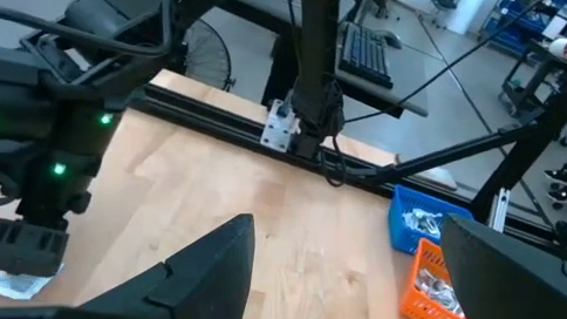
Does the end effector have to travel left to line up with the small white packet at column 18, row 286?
Yes
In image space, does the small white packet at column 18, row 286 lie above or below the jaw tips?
Below
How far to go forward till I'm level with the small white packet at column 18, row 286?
20.0 cm
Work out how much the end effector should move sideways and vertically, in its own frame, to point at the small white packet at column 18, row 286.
Left: 29.2 cm, down: 18.2 cm
